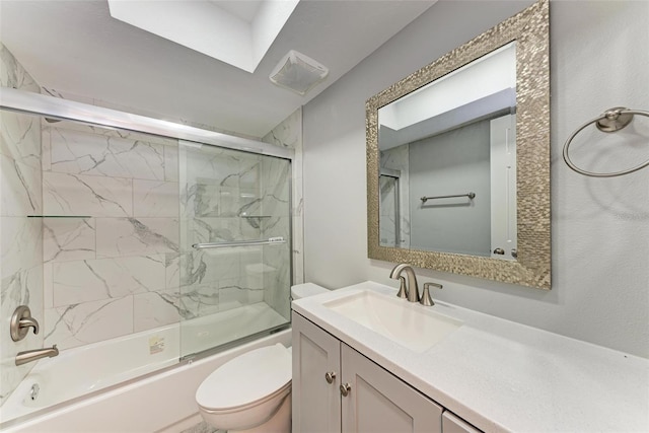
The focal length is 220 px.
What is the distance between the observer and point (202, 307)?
5.40ft

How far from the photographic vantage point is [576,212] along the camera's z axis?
0.66 metres

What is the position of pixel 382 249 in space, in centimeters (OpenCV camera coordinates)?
(32, 18, 123)

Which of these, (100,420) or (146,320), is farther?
(146,320)

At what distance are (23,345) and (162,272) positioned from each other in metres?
0.79

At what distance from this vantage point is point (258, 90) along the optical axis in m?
1.60

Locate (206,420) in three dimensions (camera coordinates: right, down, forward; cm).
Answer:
(-56, 96, 106)

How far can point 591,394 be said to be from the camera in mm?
468

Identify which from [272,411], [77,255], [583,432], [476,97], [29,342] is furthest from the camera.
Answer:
[77,255]

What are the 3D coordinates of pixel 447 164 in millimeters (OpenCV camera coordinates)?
(557, -234, 1016)

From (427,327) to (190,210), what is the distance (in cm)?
157

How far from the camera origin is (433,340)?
2.88 feet

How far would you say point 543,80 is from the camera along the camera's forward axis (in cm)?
71

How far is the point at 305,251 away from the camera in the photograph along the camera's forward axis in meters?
1.94

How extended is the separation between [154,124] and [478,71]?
67.5 inches

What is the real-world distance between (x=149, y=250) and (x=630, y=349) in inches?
105

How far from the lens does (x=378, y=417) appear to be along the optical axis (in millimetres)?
631

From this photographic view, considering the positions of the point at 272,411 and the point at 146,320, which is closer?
the point at 272,411

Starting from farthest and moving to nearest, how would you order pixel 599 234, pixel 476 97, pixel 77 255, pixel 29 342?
pixel 77 255 → pixel 29 342 → pixel 476 97 → pixel 599 234

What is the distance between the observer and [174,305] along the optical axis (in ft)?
6.63

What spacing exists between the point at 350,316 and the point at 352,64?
56.0 inches

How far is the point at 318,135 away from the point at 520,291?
1472 mm

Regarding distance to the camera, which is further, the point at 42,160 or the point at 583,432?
the point at 42,160
